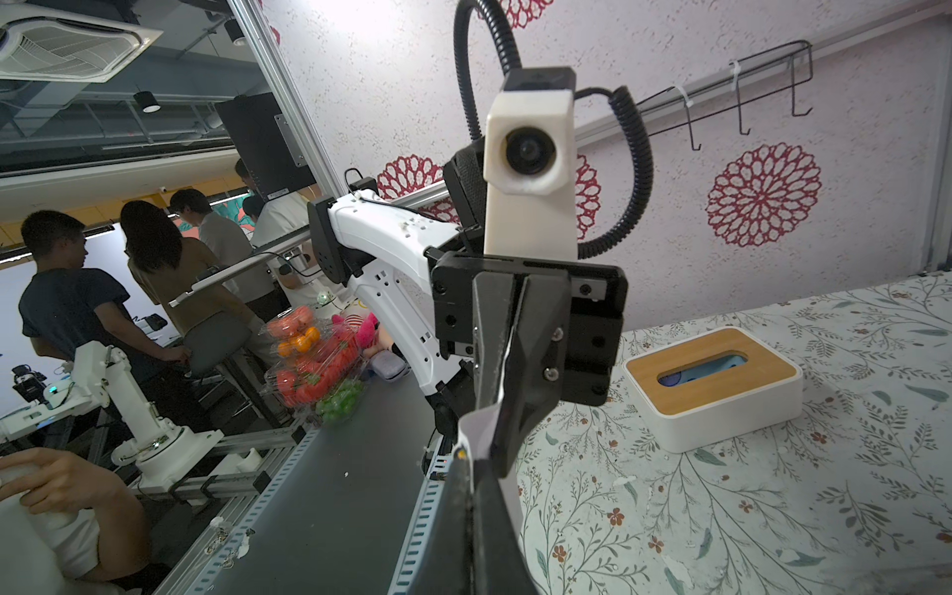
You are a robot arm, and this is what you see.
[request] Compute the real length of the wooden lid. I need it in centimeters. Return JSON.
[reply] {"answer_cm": 17.2}
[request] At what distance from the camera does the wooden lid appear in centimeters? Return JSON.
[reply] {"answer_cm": 42.2}
